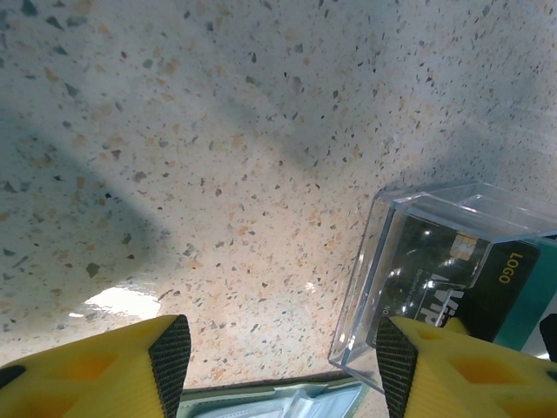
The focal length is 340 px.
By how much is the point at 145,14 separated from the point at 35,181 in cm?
4.5

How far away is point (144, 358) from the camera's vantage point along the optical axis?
67 millimetres

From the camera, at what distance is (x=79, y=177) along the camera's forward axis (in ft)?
0.263

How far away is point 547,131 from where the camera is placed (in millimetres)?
240

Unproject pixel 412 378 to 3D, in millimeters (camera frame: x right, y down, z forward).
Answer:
(28, 36, 71)

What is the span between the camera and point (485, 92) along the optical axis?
17.0cm

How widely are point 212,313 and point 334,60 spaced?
0.098 m

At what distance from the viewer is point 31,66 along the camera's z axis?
67 millimetres

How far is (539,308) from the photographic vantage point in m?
0.154

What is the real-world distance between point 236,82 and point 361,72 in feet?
0.160

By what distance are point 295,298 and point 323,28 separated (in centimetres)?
10.6

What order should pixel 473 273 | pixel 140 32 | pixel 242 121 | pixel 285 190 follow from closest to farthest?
pixel 140 32 < pixel 242 121 < pixel 285 190 < pixel 473 273

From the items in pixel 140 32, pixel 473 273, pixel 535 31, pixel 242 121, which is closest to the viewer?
pixel 140 32

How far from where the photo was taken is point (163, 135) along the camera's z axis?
88 mm

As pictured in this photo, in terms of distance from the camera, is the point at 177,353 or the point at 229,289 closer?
the point at 177,353

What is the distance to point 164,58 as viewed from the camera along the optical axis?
0.080 meters

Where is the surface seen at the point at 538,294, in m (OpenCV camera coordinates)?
(0.119, 0.039, 0.153)

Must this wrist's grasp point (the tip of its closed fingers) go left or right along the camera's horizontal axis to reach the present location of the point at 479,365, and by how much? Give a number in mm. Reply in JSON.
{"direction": "right", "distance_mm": 40}

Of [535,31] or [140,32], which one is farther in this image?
[535,31]

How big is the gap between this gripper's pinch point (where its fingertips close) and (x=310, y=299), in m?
0.066

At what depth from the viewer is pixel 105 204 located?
0.086 m

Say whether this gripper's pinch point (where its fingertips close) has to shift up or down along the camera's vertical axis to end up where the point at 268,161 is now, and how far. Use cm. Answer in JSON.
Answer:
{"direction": "up", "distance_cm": 4.9}

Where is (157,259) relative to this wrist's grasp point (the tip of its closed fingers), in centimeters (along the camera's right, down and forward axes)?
(-3.8, -1.9, 0.9)

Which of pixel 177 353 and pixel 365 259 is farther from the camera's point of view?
pixel 365 259

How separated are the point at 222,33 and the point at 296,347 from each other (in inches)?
5.57

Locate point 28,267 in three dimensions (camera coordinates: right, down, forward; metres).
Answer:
(-0.061, 0.015, 0.082)

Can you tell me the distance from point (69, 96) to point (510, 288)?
0.179 metres
